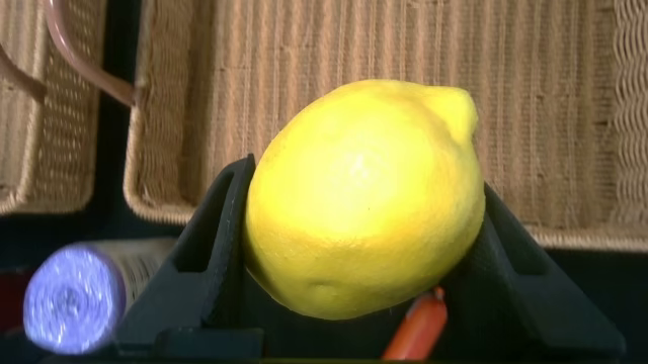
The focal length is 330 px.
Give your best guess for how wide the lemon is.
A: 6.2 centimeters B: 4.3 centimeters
A

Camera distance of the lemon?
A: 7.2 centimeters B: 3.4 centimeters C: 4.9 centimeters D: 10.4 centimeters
A

